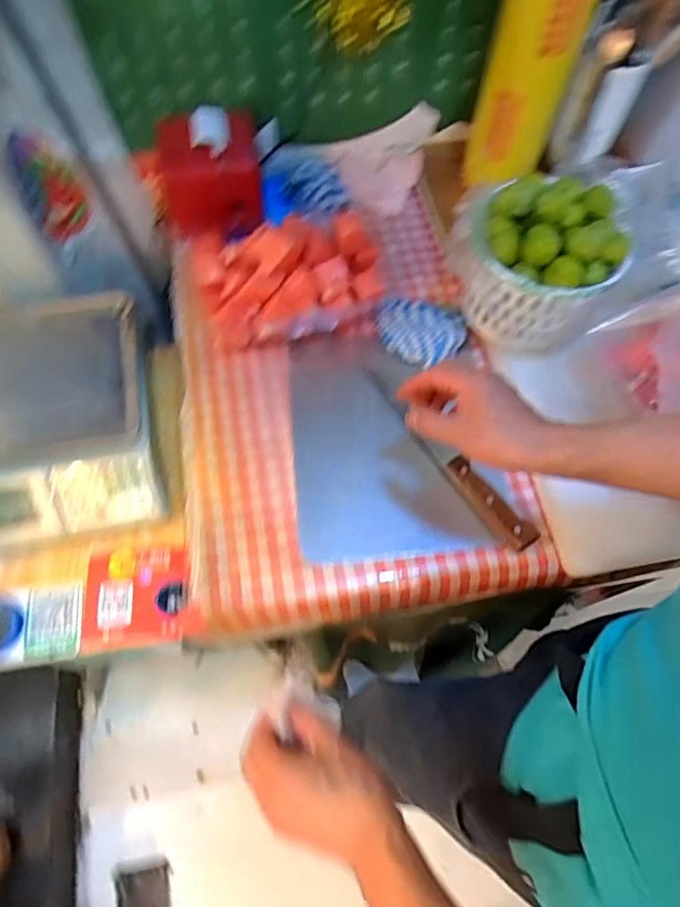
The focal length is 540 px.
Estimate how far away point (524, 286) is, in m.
0.550
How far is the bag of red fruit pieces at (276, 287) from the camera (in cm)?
68.8
